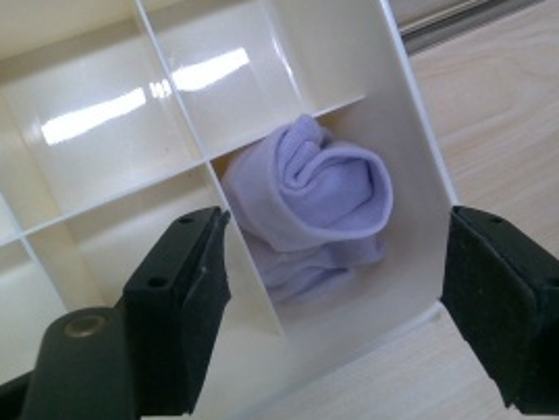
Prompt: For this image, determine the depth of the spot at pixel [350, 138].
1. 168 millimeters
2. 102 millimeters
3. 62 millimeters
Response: 1

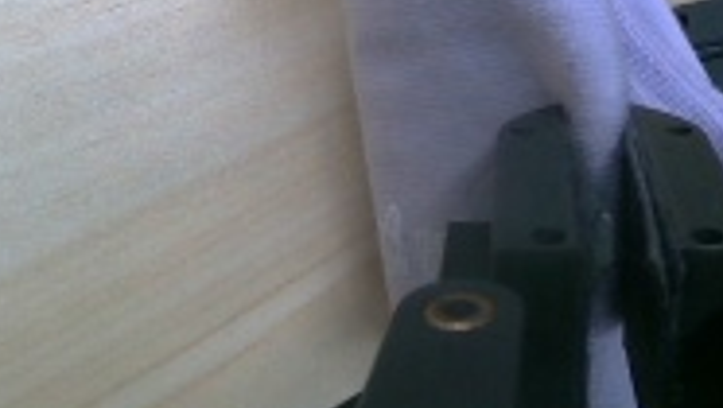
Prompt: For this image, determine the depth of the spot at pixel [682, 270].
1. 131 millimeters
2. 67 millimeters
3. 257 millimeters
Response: 2

